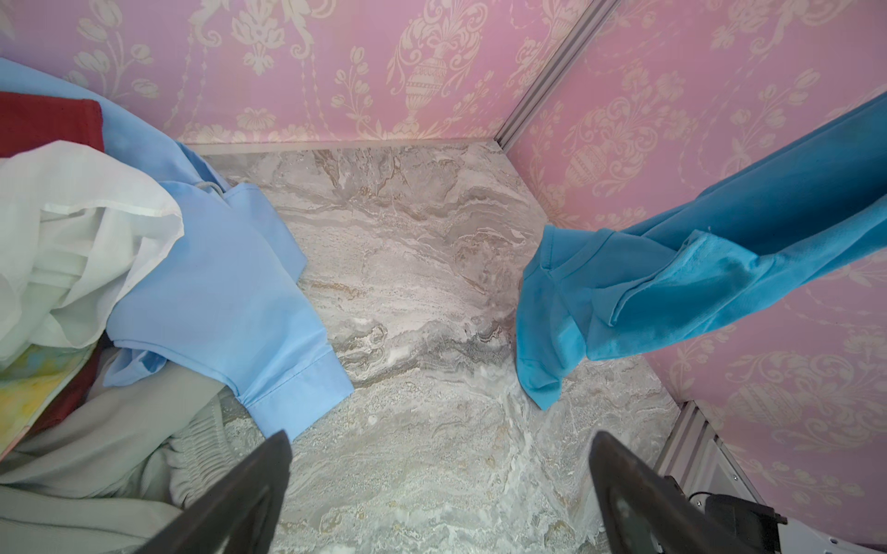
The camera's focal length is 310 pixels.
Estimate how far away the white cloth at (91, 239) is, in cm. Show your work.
True size: about 15.4 cm
Edge pixels: (91, 148), (91, 342)
Size in pixels = 342 - 148 = 194 px
Depth = focal length * true size / size in pixels = 310 * 15.4 / 194 = 24.6 cm
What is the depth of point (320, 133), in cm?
53.7
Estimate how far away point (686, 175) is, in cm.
58.9
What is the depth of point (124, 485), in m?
0.238
